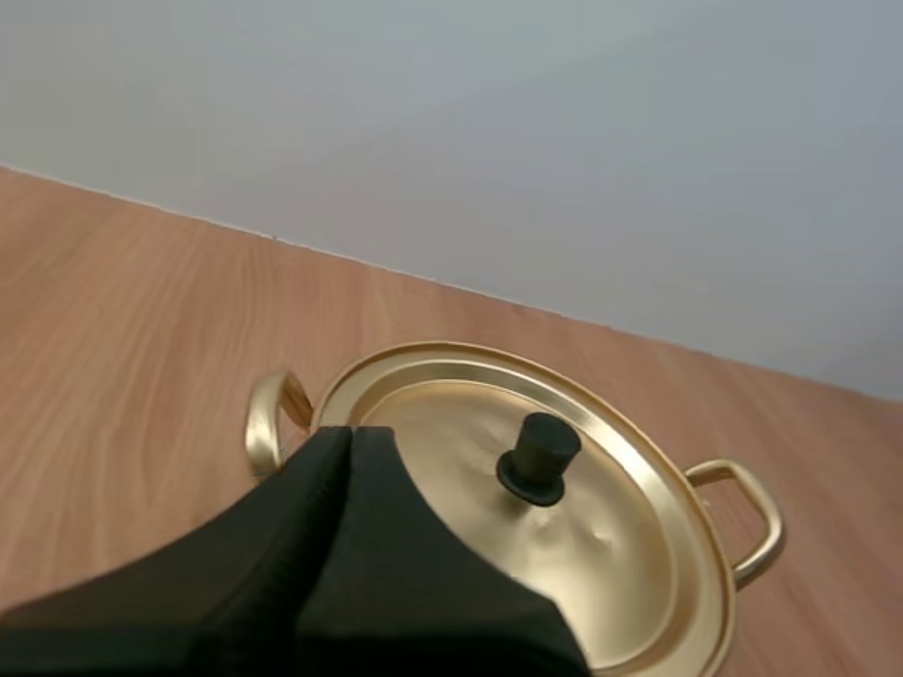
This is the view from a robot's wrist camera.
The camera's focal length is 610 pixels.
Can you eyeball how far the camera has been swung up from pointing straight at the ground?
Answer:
approx. 60°
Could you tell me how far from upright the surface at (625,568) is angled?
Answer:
approx. 77°
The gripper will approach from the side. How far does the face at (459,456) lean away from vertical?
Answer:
approx. 78°
